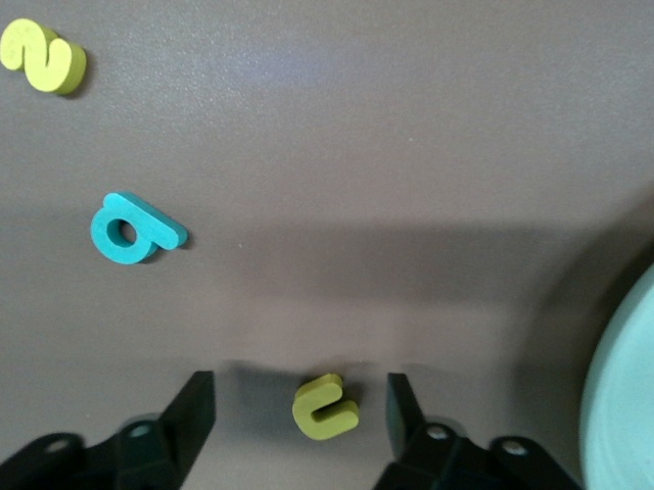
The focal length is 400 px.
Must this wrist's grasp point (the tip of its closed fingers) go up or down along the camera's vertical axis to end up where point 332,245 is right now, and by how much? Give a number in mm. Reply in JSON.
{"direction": "up", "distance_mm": 60}

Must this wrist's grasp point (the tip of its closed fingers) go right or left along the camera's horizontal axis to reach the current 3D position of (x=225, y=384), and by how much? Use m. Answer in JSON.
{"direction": "left", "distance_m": 0.034}

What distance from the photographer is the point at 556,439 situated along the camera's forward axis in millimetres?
165

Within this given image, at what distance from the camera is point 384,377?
164mm

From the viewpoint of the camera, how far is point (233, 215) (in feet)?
0.504

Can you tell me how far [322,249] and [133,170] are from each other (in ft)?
0.260

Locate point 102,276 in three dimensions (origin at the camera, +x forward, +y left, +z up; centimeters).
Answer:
(16.2, 9.3, -1.2)

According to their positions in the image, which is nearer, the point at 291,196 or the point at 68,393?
the point at 291,196

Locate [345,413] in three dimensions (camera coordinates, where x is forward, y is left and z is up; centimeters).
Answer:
(15.9, -0.7, -6.8)

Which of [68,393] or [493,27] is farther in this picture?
[68,393]

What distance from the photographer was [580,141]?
142 mm

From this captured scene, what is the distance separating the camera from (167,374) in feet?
0.555

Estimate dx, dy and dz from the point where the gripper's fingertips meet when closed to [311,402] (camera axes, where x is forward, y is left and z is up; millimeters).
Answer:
(-6, -3, -3)

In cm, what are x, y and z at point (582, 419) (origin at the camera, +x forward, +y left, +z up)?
(13.8, -8.9, -6.1)

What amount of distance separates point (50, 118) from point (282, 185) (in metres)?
0.092

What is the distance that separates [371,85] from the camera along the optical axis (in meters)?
0.141

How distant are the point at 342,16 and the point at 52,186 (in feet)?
0.422

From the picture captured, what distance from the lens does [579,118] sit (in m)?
0.140

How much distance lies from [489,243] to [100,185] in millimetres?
153

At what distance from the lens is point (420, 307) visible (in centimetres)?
15.7

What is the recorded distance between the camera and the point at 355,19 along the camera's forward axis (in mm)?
137

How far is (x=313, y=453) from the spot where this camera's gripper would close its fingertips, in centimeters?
3.4

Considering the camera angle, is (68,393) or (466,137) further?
(68,393)

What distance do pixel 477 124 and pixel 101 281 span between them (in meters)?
0.160

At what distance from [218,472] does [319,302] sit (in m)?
0.095
